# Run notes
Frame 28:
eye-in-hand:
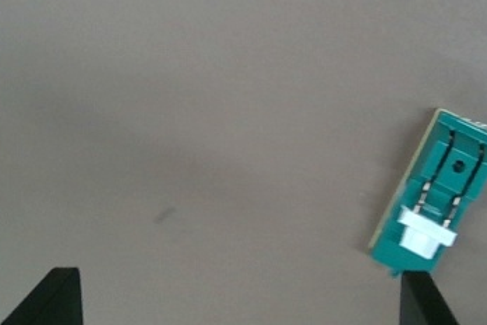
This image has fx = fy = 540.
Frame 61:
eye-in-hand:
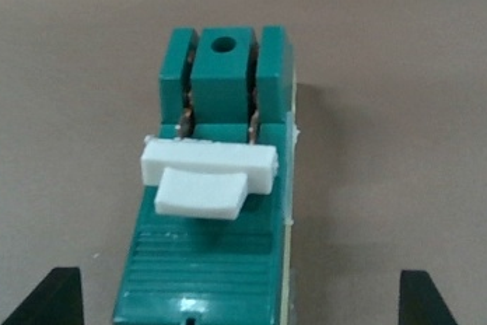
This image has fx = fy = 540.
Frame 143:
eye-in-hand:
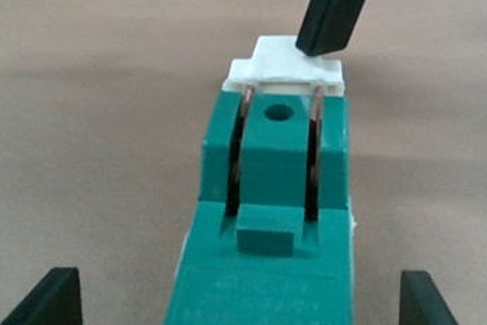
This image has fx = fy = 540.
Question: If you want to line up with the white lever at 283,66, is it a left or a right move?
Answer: Right

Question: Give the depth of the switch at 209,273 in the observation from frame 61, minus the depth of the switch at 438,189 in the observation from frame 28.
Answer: -226 mm

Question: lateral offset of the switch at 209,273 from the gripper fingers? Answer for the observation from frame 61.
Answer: Left by 7 mm

